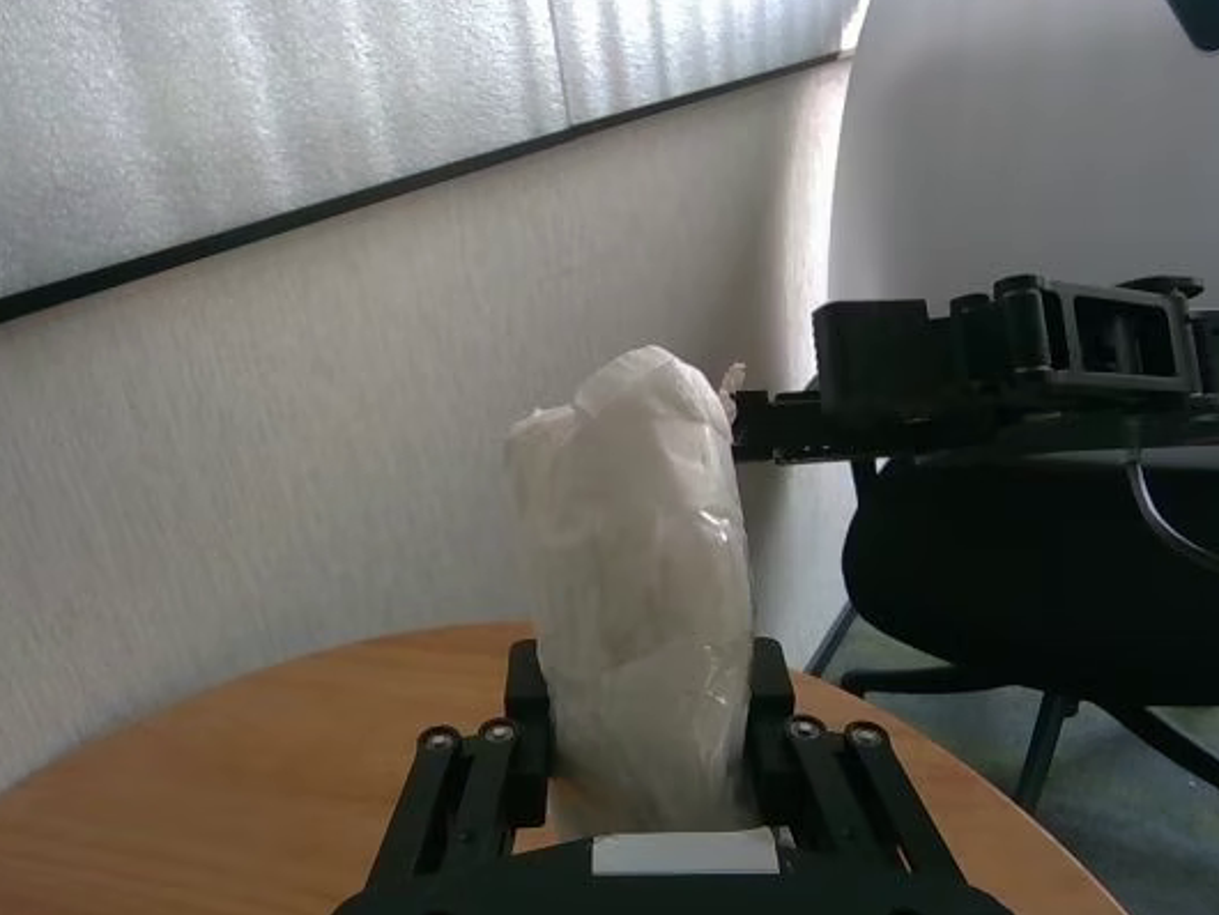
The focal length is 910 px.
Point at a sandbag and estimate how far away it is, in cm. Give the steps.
Position in the image: (649, 550)
Opposite edges: (534, 594), (750, 584)
Size in pixels = sqrt((750 - 534)^2 + (594 - 584)^2) = 216 px
Actual size ≈ 3.8 cm
Distance from the camera = focal length * actual size / size in pixels = 910 * 3.8 / 216 = 16.0 cm
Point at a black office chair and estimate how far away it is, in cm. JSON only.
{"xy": [1063, 569], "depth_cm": 92.1}
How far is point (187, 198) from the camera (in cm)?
50.8
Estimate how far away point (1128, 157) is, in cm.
100.9
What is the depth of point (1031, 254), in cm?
110.5
